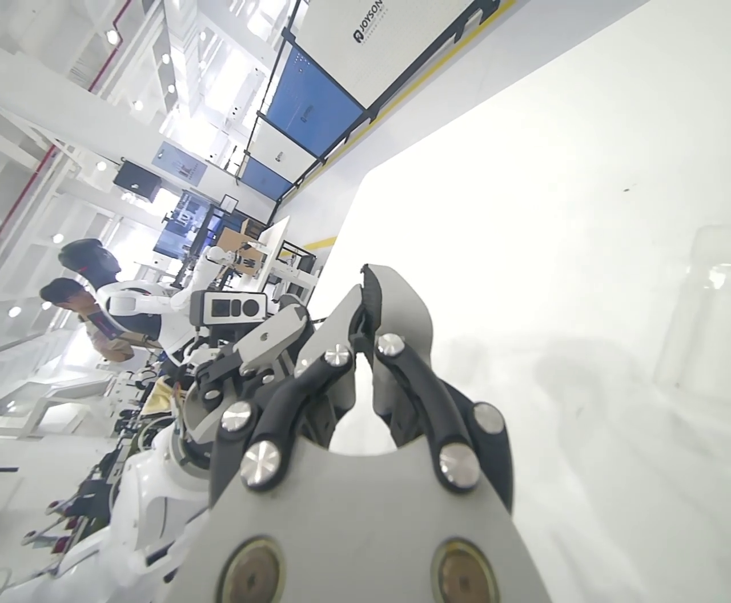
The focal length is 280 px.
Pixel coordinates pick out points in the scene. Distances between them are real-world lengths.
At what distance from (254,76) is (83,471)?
647.8 centimetres

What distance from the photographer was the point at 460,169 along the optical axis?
39.5cm

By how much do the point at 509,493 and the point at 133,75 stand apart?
6078mm

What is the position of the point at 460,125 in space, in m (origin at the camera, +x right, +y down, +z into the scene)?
(0.154, -0.277, 0.441)

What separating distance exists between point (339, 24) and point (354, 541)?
9.975 ft

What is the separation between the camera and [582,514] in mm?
160

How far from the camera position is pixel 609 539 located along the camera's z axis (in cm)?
14.8

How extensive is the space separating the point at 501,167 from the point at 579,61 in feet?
0.436

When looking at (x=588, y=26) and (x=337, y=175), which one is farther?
(x=337, y=175)

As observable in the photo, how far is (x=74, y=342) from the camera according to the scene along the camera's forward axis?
3.854 metres

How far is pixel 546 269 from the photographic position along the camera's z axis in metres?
0.238

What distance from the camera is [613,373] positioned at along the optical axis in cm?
17.6

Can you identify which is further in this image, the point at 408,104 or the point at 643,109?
the point at 408,104

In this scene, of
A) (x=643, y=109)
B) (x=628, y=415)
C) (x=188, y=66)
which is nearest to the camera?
(x=628, y=415)

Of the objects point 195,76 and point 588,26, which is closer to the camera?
point 588,26

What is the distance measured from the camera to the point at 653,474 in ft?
0.479

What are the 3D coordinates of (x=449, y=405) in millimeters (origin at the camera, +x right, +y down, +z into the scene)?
(22, 33, 72)

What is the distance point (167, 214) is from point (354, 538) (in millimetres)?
5573

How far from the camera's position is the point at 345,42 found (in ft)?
7.295

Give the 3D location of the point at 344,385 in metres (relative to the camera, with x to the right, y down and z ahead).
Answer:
(-0.008, 0.033, 0.085)

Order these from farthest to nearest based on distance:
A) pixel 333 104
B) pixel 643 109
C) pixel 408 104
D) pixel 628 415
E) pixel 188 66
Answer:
pixel 188 66, pixel 333 104, pixel 408 104, pixel 643 109, pixel 628 415

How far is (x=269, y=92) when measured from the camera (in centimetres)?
304.8

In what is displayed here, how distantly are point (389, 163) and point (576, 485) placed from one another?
2.019ft
